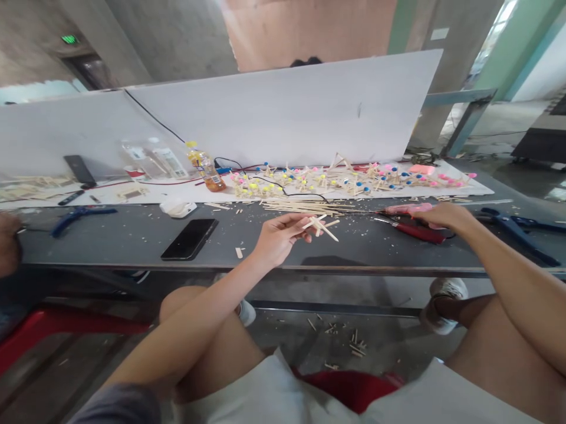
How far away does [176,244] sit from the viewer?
496mm

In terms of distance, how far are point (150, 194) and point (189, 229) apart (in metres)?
0.425

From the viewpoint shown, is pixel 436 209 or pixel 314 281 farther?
pixel 314 281

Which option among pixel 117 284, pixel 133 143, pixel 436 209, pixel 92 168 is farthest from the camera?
pixel 92 168

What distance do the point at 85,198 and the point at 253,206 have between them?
0.803m

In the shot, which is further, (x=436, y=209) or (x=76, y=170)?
(x=76, y=170)

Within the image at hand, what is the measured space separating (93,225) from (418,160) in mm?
1191

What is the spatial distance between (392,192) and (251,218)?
445mm

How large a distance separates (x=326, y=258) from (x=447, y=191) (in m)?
0.475

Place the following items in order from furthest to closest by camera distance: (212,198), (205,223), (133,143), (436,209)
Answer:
1. (133,143)
2. (212,198)
3. (205,223)
4. (436,209)

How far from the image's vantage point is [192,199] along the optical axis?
0.683m

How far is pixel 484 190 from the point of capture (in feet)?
1.635

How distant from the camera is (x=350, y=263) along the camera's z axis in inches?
14.80

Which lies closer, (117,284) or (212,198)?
(212,198)

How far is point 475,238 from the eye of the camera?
0.886 ft

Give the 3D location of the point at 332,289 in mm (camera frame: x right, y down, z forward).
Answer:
(269, 557, 998)

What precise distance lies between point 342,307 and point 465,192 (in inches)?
27.48

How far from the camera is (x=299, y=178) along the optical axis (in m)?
0.697

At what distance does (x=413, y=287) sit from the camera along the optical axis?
966 mm

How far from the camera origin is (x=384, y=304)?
899 mm

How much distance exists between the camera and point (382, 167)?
2.270 feet

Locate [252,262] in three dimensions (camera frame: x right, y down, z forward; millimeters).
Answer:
(-46, 104, 293)

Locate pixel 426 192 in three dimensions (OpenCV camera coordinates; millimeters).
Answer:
(436, -78, 536)
